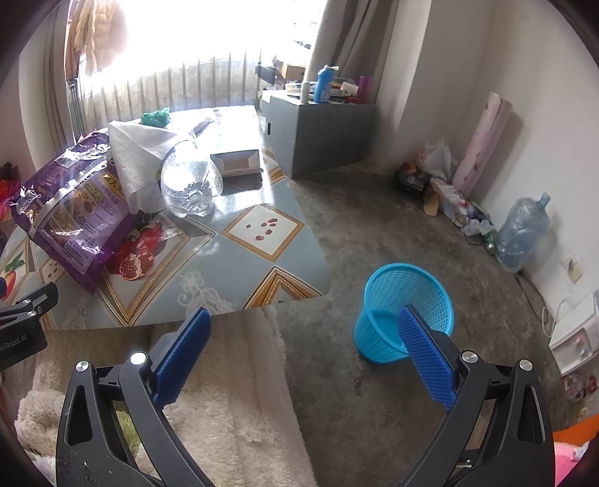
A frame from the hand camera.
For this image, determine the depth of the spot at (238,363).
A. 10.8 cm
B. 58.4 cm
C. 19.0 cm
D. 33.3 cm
C. 19.0 cm
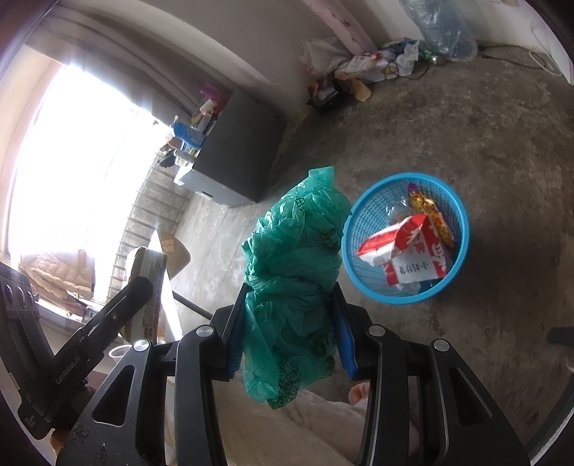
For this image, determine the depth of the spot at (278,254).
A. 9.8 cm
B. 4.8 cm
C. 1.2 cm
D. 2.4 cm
A. 9.8 cm
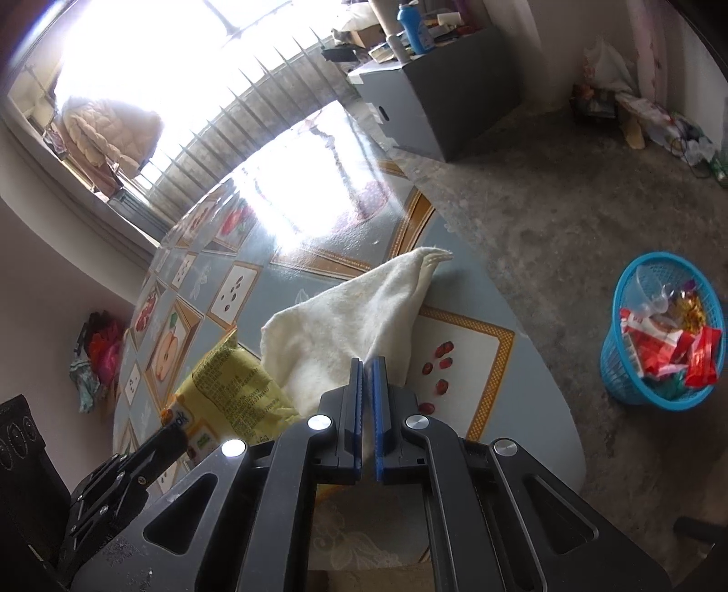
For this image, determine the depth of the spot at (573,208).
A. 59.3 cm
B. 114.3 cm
A. 59.3 cm
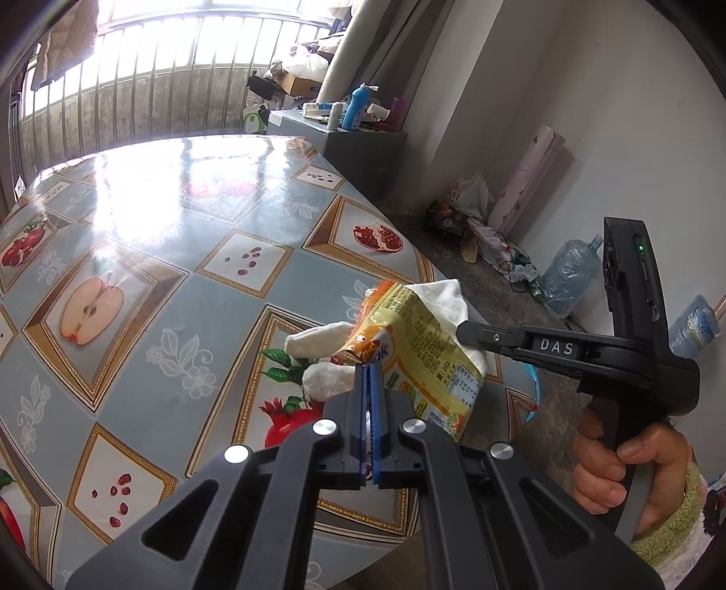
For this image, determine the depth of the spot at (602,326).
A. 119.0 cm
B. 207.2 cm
A. 119.0 cm
